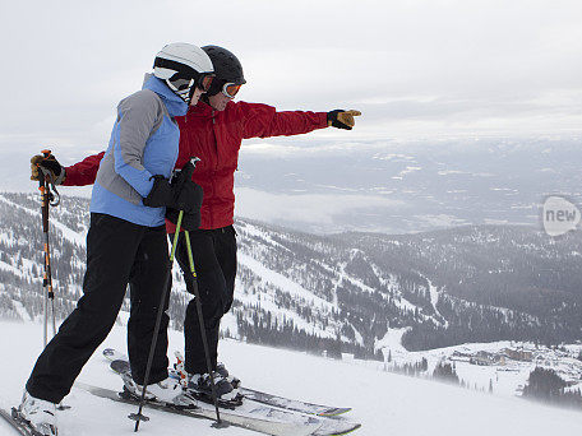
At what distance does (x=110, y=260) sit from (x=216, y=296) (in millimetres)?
1217

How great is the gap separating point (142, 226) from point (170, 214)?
294 millimetres

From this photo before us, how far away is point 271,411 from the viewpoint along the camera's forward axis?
16.1 feet

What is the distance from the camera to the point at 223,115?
5.02m

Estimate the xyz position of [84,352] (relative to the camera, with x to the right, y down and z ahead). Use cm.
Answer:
(-156, 102, 397)

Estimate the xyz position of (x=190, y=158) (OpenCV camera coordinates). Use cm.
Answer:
(-87, -52, 453)

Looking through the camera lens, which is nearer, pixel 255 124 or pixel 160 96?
pixel 160 96

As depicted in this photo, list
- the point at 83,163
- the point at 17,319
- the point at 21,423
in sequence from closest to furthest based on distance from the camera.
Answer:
1. the point at 21,423
2. the point at 83,163
3. the point at 17,319

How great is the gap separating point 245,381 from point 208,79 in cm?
370

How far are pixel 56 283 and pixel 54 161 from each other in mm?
69877

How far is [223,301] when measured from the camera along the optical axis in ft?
16.6

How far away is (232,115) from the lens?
5.07 metres

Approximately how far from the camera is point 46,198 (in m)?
4.70

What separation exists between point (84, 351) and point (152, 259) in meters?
0.91

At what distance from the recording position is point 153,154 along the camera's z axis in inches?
167

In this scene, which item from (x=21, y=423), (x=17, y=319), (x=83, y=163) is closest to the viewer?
(x=21, y=423)

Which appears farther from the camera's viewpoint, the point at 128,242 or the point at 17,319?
the point at 17,319

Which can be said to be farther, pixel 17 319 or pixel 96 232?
pixel 17 319

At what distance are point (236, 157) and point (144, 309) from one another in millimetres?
1686

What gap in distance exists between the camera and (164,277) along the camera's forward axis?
4553 millimetres

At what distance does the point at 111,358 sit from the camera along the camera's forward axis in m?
6.07

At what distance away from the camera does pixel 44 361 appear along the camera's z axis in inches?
154

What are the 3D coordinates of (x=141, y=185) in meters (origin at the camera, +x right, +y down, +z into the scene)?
(-1.14, -0.25, 3.99)
